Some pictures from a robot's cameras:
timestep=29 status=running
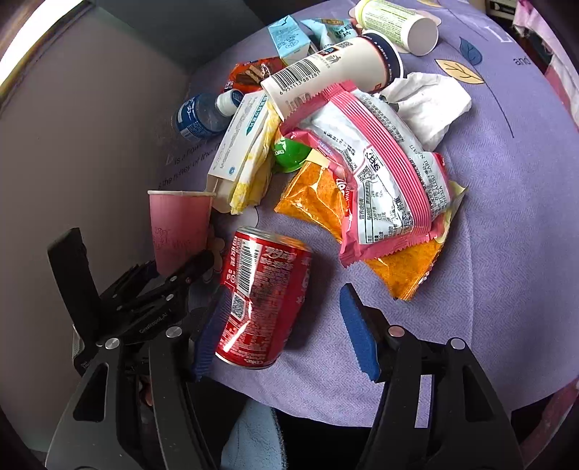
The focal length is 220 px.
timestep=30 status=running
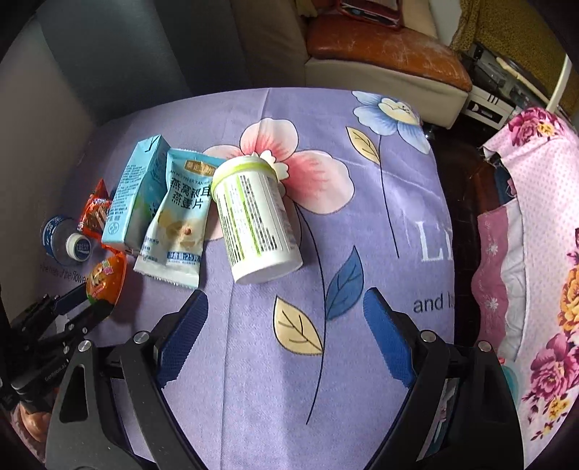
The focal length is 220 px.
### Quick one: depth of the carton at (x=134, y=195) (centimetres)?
approx. 16.5 cm

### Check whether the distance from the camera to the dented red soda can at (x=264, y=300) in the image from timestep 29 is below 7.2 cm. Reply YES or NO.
NO

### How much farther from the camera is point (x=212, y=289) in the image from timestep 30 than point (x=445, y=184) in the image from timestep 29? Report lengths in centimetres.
8.0 cm

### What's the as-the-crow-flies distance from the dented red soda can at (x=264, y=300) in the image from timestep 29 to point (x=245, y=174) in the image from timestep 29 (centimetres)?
approx. 10.7 cm

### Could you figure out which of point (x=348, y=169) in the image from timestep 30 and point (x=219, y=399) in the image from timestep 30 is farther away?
point (x=348, y=169) in the image from timestep 30

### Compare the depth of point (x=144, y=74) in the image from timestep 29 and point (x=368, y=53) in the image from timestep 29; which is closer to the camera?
point (x=368, y=53) in the image from timestep 29

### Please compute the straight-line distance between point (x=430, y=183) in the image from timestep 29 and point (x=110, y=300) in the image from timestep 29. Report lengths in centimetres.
approx. 26.5 cm

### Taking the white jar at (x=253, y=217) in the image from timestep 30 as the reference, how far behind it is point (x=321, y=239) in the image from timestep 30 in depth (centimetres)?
approx. 4.1 cm

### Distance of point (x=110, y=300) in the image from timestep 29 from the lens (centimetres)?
approx. 15.6 cm

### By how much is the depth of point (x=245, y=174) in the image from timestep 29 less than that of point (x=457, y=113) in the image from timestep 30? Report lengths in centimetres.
41.7 cm

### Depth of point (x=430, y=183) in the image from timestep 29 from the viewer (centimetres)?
approx. 9.7 cm

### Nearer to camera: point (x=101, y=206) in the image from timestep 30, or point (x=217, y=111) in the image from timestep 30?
point (x=101, y=206) in the image from timestep 30

